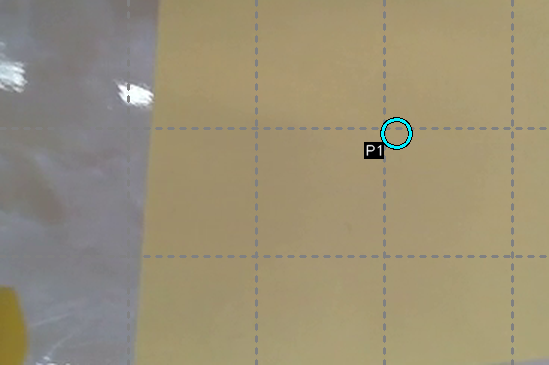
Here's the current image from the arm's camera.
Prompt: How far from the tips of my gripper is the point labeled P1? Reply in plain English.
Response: About 12.0 centimeters.

